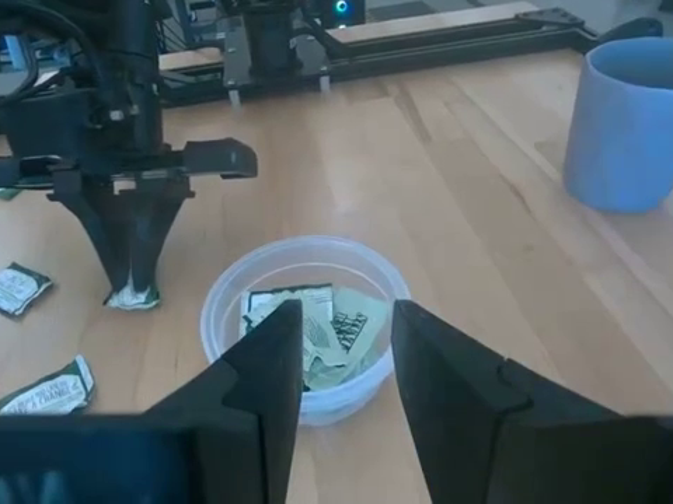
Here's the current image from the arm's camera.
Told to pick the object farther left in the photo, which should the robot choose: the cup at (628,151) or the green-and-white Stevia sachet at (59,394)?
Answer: the green-and-white Stevia sachet
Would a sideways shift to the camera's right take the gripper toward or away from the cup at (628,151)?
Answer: toward
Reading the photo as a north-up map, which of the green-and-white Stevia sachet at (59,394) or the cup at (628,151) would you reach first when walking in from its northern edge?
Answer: the cup
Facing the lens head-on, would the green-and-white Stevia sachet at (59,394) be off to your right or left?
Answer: right
